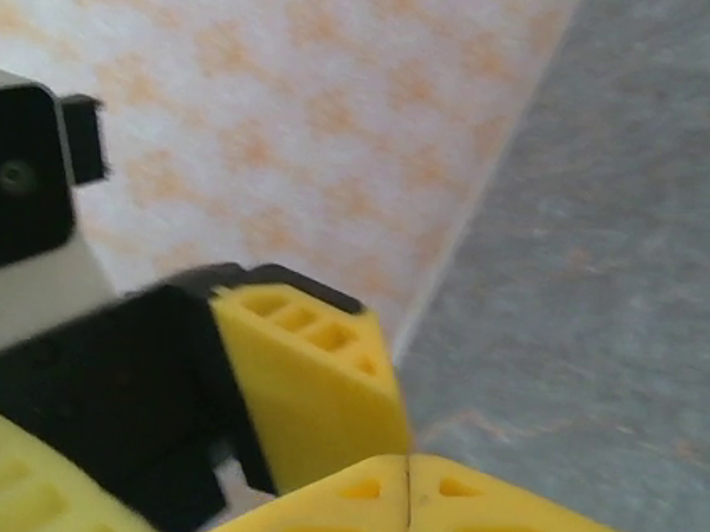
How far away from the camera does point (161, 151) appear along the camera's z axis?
651mm

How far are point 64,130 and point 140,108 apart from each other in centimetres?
50.9

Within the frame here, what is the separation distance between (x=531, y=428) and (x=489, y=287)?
15.3cm

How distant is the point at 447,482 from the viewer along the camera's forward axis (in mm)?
81

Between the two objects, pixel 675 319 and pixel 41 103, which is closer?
pixel 41 103

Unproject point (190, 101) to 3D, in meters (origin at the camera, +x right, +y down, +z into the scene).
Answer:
(-0.159, -0.160, 0.647)

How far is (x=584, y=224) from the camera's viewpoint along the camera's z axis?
509mm

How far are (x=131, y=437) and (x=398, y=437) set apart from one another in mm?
74

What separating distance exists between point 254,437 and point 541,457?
337 mm

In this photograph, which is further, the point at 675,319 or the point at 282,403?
the point at 675,319

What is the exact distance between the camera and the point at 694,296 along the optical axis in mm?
394

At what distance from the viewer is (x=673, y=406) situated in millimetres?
377

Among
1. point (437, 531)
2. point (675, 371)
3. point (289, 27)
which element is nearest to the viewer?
point (437, 531)

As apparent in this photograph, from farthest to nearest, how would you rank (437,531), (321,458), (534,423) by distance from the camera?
1. (534,423)
2. (321,458)
3. (437,531)

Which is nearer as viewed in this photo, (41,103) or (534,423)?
(41,103)

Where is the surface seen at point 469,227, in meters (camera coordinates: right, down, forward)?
(0.117, -0.039, 0.661)

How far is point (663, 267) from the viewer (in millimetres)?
423

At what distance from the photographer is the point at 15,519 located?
107 mm

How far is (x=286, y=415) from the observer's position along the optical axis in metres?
0.15

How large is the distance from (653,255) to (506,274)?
15.8cm

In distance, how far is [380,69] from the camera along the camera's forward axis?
2.284ft

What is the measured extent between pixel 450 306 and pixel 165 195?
0.987ft

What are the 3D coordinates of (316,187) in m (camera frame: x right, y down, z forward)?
(-0.040, -0.085, 0.707)
